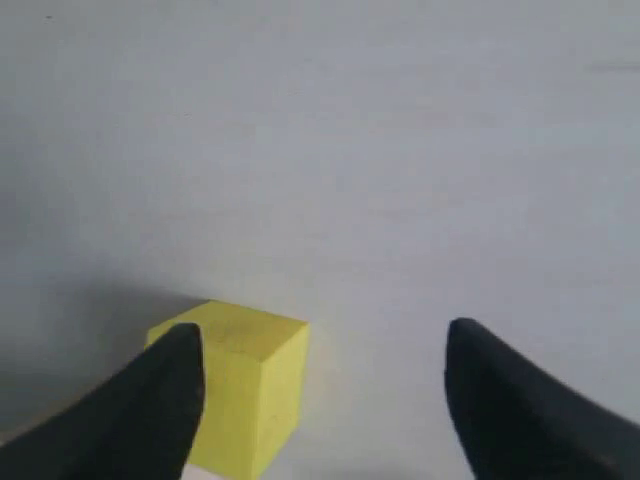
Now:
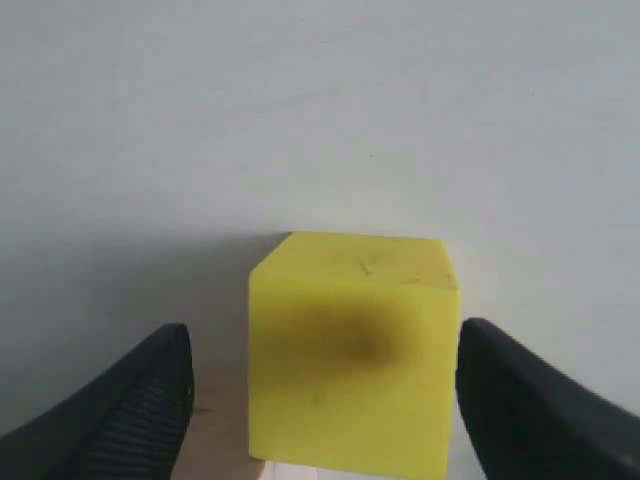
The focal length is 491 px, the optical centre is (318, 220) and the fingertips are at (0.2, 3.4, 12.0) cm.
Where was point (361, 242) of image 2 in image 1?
[247, 316]
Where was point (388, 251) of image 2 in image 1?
[255, 325]
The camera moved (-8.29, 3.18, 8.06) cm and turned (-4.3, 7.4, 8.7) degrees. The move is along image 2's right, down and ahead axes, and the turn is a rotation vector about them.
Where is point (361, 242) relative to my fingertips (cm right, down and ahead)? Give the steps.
Same point in image 1: (247, 316)
Lens distortion: small
Corrected for the turn = (247, 316) rotated by (4.3, -7.4, -8.7) degrees = (195, 295)
Parallax in x = 195 - 361 = -166 px
Pixels from centre = 195 - 318 = -123 px
Depth = (focal length · move right - pixels from centre · move ahead) / parallax = (491 · (-8.29) - (-123) · 8.06) / (-166) = (-4070.39 - (-991.38)) / (-166) = -3079.01 / (-166) = 18.5 cm
Right of the camera = (x - centre x) · depth / focal length = (361 - 318) · 18.5 / 491 = 1.6 cm
Down from the camera = (y - centre y) · depth / focal length = (242 - 220) · 18.5 / 491 = 0.8 cm
From the fingertips = (right, down, depth) - fingertips = (1.6, 0.8, 18.5) - (0.2, 3.4, 12.0) = (1.4, -2.6, 6.5) cm
Would the fingertips close on that exact spot? no
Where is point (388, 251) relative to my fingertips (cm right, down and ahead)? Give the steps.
Same point in image 1: (255, 325)
Lens distortion: small
Corrected for the turn = (255, 325) rotated by (4.3, -7.4, -8.7) degrees = (205, 302)
Parallax in x = 205 - 388 = -183 px
Pixels from centre = 205 - 318 = -113 px
Depth = (focal length · move right - pixels from centre · move ahead) / parallax = (491 · (-8.29) - (-113) · 8.06) / (-183) = (-4070.39 - (-910.78)) / (-183) = -3159.61 / (-183) = 17.3 cm
Right of the camera = (x - centre x) · depth / focal length = (388 - 318) · 17.3 / 491 = 2.5 cm
Down from the camera = (y - centre y) · depth / focal length = (251 - 220) · 17.3 / 491 = 1.1 cm
From the fingertips = (right, down, depth) - fingertips = (2.5, 1.1, 17.3) - (0.2, 3.4, 12.0) = (2.3, -2.3, 5.3) cm
Would the fingertips close on that exact spot? no
